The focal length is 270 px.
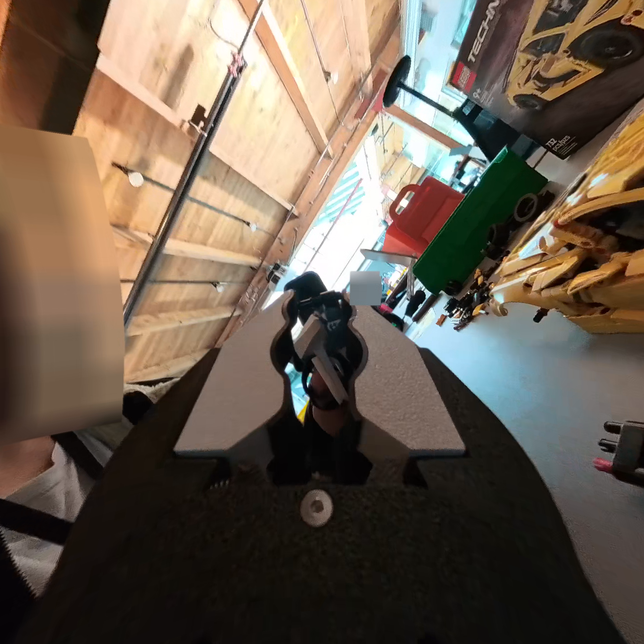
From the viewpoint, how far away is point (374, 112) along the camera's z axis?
4.955 m

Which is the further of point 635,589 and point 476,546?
point 635,589

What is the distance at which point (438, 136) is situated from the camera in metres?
4.708

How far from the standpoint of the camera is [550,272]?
6.31 inches

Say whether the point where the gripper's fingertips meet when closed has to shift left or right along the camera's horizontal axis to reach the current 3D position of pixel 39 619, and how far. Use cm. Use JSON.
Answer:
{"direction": "left", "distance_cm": 4.2}

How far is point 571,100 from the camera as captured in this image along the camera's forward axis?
16.02 inches

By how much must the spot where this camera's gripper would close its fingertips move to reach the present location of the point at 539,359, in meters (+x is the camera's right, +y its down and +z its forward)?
(0.161, 0.043, 0.047)

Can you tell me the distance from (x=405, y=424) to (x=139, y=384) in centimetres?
40.6

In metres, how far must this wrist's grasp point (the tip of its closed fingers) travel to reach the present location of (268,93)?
4.334

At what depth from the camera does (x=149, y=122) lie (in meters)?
2.457

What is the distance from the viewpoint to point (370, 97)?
4855 mm

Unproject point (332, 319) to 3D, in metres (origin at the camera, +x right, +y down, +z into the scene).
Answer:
(0.006, -0.001, 0.157)

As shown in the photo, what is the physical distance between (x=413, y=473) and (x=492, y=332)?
0.947 ft

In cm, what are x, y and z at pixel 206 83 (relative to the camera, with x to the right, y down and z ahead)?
(-113.9, -235.5, 266.3)

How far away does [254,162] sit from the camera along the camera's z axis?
12.844ft

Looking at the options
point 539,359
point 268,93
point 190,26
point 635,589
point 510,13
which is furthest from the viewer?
point 268,93

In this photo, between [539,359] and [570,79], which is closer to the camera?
[539,359]

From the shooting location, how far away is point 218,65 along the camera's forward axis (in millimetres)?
2657

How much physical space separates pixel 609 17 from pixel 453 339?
416 mm

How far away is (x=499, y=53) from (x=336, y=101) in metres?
5.347

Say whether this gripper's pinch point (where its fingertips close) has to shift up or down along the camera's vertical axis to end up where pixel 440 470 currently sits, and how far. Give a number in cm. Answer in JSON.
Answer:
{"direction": "down", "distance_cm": 4.8}

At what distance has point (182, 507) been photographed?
0.050 metres

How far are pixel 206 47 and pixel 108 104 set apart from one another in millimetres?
1067

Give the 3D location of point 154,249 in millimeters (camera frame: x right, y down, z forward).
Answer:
(-1773, -765, 2859)

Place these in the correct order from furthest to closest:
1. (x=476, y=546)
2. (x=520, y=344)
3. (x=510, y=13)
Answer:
1. (x=510, y=13)
2. (x=520, y=344)
3. (x=476, y=546)

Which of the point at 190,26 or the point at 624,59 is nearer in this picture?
the point at 624,59

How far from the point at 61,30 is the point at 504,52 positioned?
1904 millimetres
